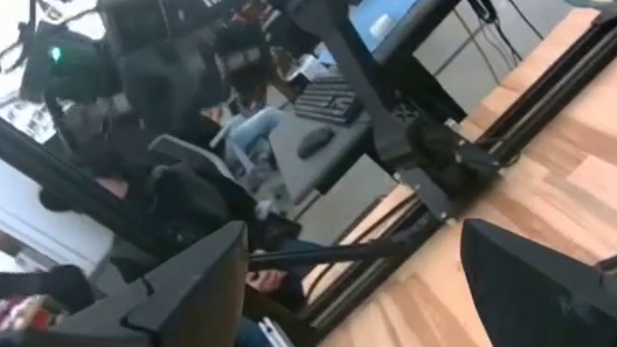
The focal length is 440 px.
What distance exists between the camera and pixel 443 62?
9.596 feet

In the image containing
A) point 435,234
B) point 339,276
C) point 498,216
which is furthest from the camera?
point 339,276

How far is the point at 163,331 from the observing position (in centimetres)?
6.2

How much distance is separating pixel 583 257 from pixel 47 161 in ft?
2.16

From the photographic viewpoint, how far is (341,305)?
0.75 metres

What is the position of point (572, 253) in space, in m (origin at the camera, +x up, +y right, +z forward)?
(-0.091, 0.300, 0.501)

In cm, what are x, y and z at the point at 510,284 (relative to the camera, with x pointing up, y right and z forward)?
(-2.1, 3.8, 8.4)

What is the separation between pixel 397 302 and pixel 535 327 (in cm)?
62.0

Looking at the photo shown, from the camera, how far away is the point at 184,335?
0.225 feet

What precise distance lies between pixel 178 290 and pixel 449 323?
56.8 cm

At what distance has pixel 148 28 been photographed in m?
0.35

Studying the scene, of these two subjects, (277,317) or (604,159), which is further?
(277,317)

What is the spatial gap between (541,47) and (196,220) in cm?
115.3

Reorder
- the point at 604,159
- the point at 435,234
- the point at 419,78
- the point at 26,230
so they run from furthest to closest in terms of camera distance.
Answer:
the point at 26,230 → the point at 419,78 → the point at 435,234 → the point at 604,159

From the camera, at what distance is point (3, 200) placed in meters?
3.64

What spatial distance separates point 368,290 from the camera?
0.73 metres

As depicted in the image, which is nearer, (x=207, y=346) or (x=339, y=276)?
(x=207, y=346)

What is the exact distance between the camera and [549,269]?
0.247 ft

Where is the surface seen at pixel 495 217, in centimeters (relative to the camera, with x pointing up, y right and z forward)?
(-6.2, 26.4, 62.4)

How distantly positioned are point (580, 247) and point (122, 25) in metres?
0.52

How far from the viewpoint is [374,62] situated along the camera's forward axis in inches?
24.74

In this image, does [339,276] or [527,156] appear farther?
[339,276]

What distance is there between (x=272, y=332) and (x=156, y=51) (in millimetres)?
496
